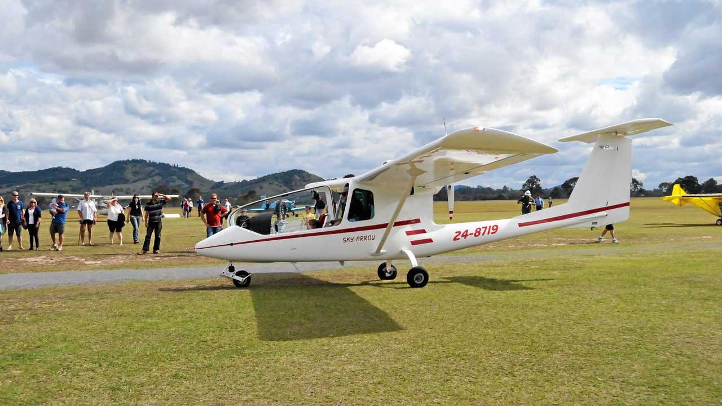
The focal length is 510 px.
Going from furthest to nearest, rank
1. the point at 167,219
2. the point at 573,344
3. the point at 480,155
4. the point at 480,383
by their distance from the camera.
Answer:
the point at 167,219 → the point at 480,155 → the point at 573,344 → the point at 480,383

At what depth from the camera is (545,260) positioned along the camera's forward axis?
13.5 m

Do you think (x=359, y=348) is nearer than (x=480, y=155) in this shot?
Yes

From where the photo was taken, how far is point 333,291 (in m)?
9.66

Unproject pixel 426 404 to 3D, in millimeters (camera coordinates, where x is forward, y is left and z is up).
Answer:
(4184, -535, -1650)

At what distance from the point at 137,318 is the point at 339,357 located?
357 cm

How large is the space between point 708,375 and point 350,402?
11.1ft

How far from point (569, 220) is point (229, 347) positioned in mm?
7640

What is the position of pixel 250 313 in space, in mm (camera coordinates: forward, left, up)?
(7664, 1657, -1666)

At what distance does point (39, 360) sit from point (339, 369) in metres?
3.26

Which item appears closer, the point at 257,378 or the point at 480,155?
the point at 257,378

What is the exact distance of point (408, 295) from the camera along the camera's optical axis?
9.02 metres

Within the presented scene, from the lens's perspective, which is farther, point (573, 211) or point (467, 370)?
point (573, 211)

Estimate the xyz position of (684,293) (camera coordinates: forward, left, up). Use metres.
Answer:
(8.53, -5.41, -1.51)

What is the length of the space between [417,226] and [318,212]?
79.2 inches

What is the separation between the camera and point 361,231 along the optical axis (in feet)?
32.7

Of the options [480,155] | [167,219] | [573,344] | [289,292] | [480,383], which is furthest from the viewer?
[167,219]

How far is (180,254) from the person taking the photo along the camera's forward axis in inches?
653

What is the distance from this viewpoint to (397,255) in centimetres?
1021

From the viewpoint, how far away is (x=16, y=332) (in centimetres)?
668

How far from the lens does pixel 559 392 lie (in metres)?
4.41

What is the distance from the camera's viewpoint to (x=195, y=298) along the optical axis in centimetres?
902

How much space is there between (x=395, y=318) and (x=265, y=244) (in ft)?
11.3
